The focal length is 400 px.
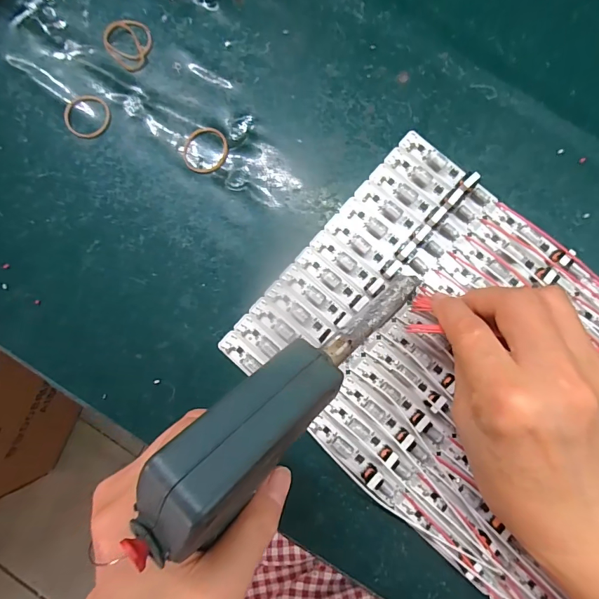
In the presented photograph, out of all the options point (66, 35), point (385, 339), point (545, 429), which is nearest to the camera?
point (545, 429)

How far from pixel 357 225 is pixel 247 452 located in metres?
0.17

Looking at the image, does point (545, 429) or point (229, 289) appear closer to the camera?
point (545, 429)

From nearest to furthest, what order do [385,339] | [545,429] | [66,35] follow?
[545,429] → [385,339] → [66,35]

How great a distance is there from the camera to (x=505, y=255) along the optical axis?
0.26 m

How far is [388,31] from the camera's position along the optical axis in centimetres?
27.5

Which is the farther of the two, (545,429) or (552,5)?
(552,5)

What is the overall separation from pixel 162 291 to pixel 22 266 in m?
0.10

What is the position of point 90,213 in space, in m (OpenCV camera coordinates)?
(-0.144, -0.059, 0.276)

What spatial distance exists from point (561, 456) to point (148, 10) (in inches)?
14.63

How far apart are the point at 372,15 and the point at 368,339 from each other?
8.77 inches

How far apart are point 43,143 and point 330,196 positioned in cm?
20.8

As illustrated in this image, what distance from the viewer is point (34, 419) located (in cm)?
79.9

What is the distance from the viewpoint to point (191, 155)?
0.28 meters

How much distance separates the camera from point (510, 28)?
269mm

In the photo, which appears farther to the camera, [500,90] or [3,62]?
[3,62]

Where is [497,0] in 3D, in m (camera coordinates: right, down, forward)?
(0.134, -0.202, 0.270)

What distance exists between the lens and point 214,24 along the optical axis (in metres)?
0.28

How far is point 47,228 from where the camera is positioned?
274mm

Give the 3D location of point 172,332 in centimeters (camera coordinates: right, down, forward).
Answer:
(-8.4, 2.2, 26.6)

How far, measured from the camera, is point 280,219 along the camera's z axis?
0.890 feet

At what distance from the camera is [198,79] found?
0.28 meters

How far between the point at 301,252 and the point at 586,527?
0.668 feet
